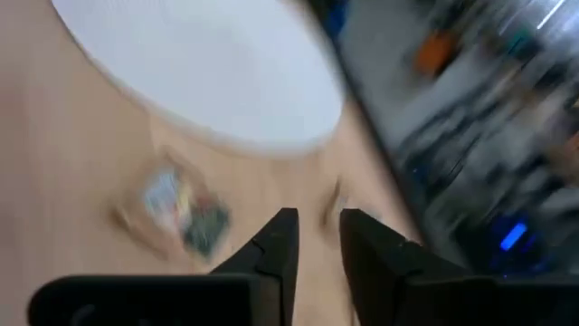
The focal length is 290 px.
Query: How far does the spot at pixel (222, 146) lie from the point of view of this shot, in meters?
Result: Roughly 0.270 meters from the viewpoint.
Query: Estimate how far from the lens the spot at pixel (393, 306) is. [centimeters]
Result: Estimated at 6.4 centimeters.
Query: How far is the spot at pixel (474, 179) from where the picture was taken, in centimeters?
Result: Close to 215.6 centimeters.
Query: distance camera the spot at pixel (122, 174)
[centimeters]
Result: 20.6 centimeters, roughly.
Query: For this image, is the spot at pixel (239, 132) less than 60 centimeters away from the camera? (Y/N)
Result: Y
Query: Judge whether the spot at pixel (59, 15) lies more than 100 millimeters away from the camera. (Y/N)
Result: Y
